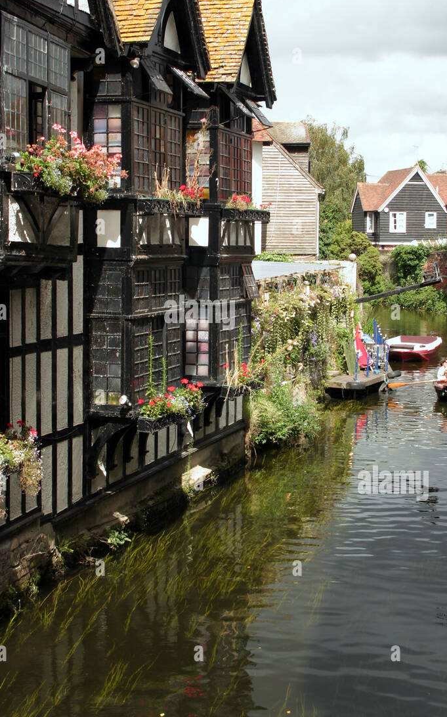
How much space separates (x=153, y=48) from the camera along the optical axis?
15.2m

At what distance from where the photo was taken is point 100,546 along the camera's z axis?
51.3 ft

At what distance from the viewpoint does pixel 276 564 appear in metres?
15.8

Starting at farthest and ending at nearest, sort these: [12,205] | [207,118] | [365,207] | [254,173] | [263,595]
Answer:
[365,207], [254,173], [207,118], [263,595], [12,205]

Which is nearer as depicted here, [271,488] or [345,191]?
[271,488]

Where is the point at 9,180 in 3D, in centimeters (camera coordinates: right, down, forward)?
(-250, -208, 1087)

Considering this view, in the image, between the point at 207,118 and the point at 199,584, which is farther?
the point at 207,118

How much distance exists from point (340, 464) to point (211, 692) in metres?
11.6

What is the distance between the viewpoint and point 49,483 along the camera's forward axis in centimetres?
1413

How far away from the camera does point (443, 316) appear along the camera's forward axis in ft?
182

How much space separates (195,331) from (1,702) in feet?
31.5

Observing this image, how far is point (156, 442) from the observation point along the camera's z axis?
716 inches

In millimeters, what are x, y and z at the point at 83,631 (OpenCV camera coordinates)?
(-1902, 3691, 12735)

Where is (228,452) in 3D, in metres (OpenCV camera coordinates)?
(0.12, 2.19, 22.08)

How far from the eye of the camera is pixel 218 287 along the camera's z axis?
19.0 m

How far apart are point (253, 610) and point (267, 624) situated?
512mm

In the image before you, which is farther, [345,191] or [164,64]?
[345,191]

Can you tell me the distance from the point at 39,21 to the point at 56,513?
7.11 metres

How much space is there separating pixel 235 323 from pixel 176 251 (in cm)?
379

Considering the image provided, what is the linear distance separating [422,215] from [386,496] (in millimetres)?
53714

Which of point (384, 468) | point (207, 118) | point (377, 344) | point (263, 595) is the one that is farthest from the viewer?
point (377, 344)

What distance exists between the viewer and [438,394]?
99.1 feet

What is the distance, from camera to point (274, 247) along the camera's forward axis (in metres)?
46.4
